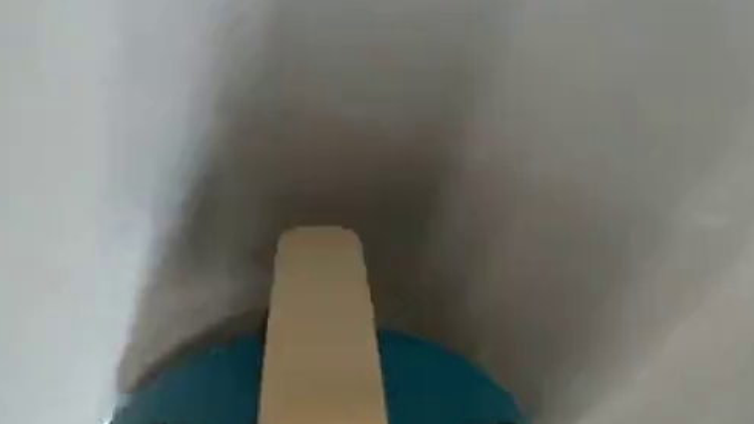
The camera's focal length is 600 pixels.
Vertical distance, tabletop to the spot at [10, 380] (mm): 0
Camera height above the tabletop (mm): 220
